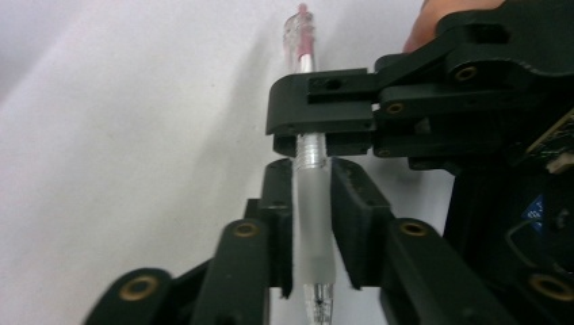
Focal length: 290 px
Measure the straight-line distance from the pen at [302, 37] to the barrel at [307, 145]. The distance is about 56mm.
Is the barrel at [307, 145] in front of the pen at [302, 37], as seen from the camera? Yes.
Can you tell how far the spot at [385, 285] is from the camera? Estimated at 71mm.
